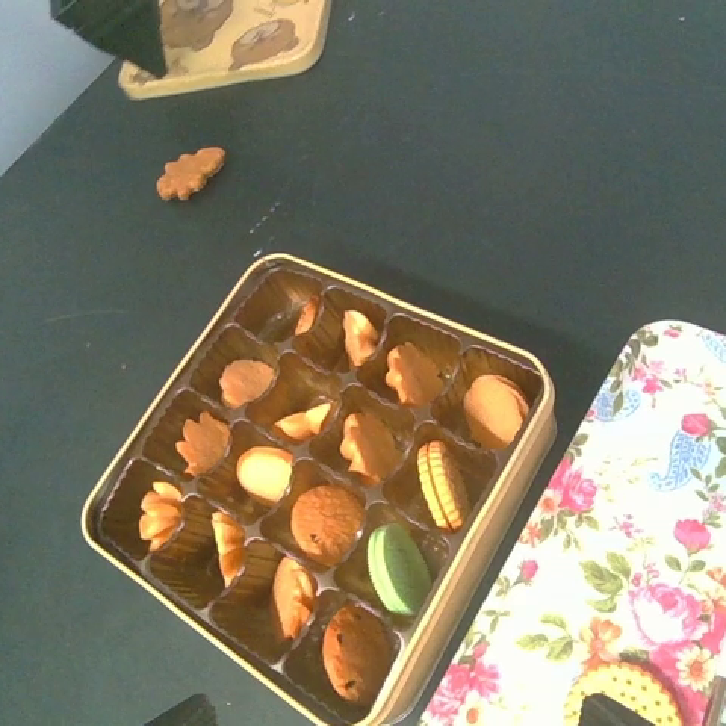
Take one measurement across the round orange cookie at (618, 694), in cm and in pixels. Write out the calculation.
Physical span ≈ 4.1 cm
Edge pixels: (569, 694), (670, 694)
Span in pixels = 670 - 569 = 101 px
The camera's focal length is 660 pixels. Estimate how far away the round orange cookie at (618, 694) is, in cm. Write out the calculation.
Distance from the camera = focal length · physical span / span in pixels = 660 · 4.1 / 101 = 26.8 cm
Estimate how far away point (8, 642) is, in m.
0.371
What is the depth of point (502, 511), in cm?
30.1
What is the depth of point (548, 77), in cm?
44.3
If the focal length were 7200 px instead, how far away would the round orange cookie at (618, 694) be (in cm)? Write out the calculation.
Distance from the camera = focal length · physical span / span in pixels = 7200 · 4.1 / 101 = 292.3 cm
